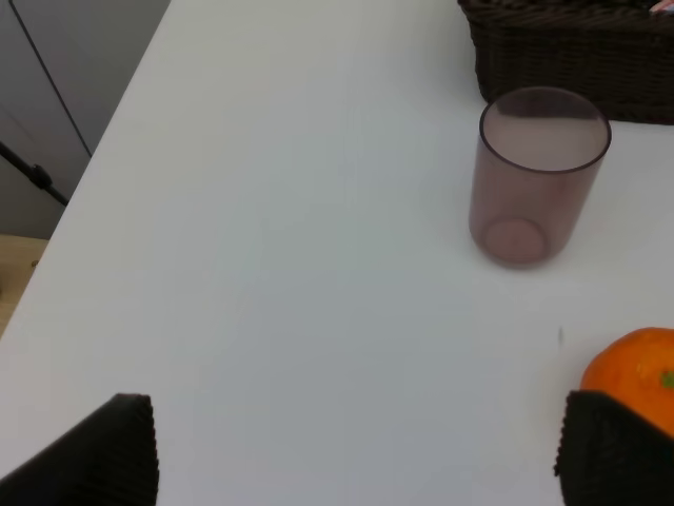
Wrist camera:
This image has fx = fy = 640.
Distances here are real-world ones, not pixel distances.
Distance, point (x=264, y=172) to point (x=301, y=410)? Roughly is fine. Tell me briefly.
~184 mm
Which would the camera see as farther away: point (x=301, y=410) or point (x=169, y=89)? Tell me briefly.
Point (x=169, y=89) sits farther back.
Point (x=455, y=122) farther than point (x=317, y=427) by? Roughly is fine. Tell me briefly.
About 131 mm further away.
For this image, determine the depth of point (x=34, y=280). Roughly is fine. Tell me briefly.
Around 419 mm.
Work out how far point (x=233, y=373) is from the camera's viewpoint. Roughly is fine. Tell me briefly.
That's 380 mm.
